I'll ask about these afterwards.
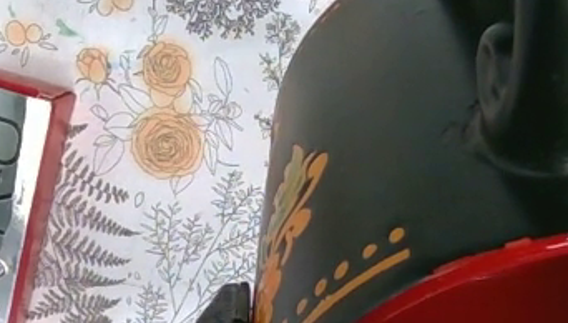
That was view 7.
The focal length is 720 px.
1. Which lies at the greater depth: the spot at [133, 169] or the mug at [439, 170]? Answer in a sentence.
Comparing how far the spot at [133, 169] and the mug at [439, 170] are from the camera, the farther is the spot at [133, 169].
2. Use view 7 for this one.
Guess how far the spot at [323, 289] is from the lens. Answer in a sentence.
From where the picture was taken, the spot at [323, 289] is about 9.9 cm away.
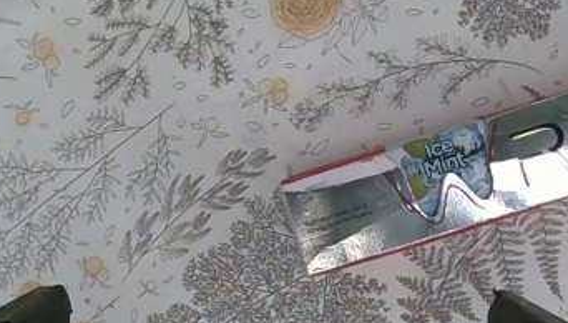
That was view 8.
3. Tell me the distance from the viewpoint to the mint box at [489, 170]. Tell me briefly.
The depth of the mint box at [489, 170] is 33.4 cm.
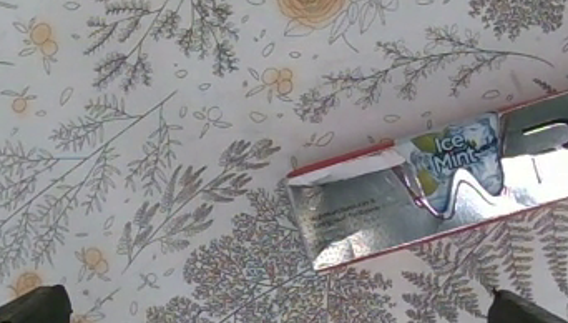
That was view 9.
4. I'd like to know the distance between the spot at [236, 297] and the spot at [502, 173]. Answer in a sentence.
The 3D distance between the spot at [236, 297] and the spot at [502, 173] comes to 15.5 cm.
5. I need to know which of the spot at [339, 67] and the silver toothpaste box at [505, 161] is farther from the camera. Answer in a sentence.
Of the spot at [339, 67] and the silver toothpaste box at [505, 161], the more remote from the camera is the spot at [339, 67].
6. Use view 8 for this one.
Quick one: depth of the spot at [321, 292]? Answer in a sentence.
In camera coordinates, the spot at [321, 292] has a depth of 38.6 cm.
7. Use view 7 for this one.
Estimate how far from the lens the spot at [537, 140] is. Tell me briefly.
The spot at [537, 140] sits 8.9 cm from the camera.
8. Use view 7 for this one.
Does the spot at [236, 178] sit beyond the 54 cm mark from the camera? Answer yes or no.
no
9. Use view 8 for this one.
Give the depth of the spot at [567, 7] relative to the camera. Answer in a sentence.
Measured from the camera, the spot at [567, 7] is 37.3 cm away.
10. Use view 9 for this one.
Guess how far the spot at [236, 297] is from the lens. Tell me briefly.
The spot at [236, 297] is at a depth of 38.7 cm.
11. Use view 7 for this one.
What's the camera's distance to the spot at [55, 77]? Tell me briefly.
The spot at [55, 77] is at a depth of 39.1 cm.
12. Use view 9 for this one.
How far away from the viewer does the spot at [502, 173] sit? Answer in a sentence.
The camera sees the spot at [502, 173] at a depth of 32.6 cm.
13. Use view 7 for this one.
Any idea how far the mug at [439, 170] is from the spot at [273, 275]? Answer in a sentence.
A string stretched from the mug at [439, 170] to the spot at [273, 275] would measure 3.4 cm.
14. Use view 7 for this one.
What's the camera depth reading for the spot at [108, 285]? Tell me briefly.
The depth of the spot at [108, 285] is 41.7 cm.
